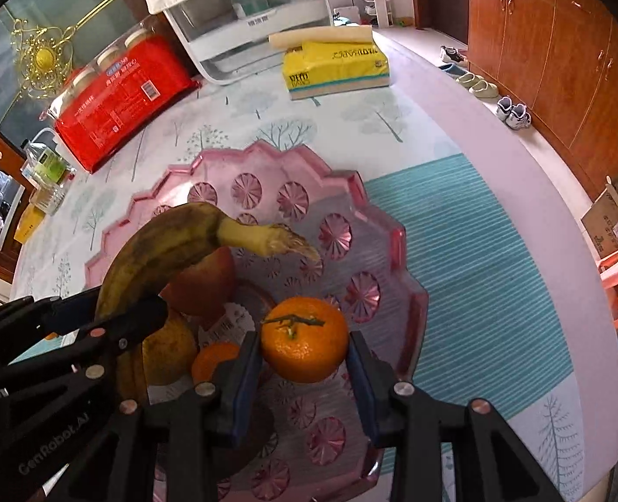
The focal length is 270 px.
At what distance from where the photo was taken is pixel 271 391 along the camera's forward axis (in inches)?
6.63

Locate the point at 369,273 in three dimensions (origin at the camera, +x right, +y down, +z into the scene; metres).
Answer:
(0.033, 0.012, 0.145)

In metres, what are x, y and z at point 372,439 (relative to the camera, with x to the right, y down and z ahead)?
(0.020, 0.056, 0.064)

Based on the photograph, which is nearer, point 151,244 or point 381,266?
point 151,244

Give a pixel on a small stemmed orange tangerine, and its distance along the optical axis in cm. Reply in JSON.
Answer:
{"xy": [305, 339], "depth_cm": 10.1}

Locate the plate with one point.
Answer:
(289,387)

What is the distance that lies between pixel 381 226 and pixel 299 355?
7.8 centimetres

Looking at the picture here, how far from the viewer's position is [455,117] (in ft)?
0.827

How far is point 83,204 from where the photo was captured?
1.259ft

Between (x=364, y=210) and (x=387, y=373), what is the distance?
0.297 ft

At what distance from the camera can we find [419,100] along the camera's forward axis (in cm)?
27.6

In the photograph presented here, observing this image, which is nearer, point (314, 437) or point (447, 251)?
point (314, 437)

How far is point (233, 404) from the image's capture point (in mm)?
70

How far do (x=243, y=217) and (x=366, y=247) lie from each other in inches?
4.35

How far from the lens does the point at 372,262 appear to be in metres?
0.143

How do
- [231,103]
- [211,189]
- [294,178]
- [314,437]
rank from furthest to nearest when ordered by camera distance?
[231,103] > [211,189] > [294,178] > [314,437]

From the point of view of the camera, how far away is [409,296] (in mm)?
115

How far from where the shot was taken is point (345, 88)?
30.4 centimetres

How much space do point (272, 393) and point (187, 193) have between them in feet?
0.583
